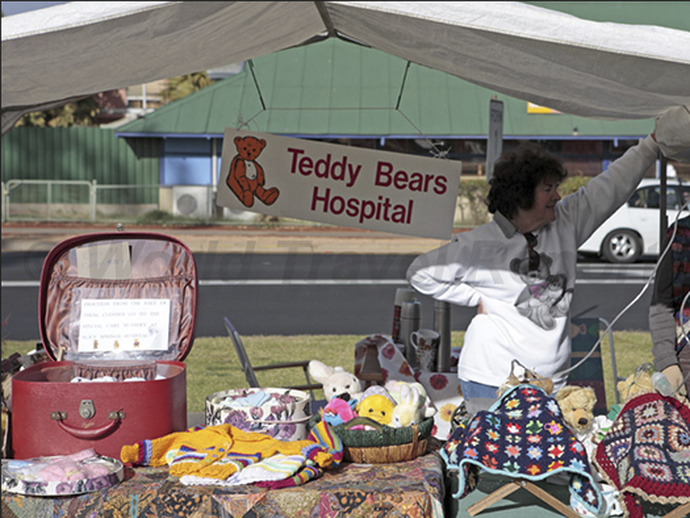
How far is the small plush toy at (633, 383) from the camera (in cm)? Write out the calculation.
Edges: (617, 386), (655, 371)
Physical size ≈ 15.3 cm
Size in pixels = √((655 − 617)² + (386 − 371)²) = 41 px
Focal length ≈ 780 px
Depth = focal length × physical size / size in pixels = 780 × 15.3 / 41 = 291.1 cm
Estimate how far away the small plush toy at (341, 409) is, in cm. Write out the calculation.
Edges: (322, 414), (356, 414)
Physical size ≈ 12.3 cm
Size in pixels = 356 − 322 = 34 px
Depth = focal length × physical size / size in pixels = 780 × 12.3 / 34 = 282.2 cm
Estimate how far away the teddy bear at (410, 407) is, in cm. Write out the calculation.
Edges: (385, 384), (435, 412)
Physical size ≈ 20.5 cm
Size in pixels = √((435 − 385)² + (412 − 384)²) = 57 px
Depth = focal length × physical size / size in pixels = 780 × 20.5 / 57 = 280.5 cm
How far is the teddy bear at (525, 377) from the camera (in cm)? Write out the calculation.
Edges: (498, 389), (554, 388)
Physical size ≈ 21.0 cm
Size in pixels = √((554 − 498)² + (389 − 388)²) = 56 px
Depth = focal length × physical size / size in pixels = 780 × 21.0 / 56 = 292.5 cm
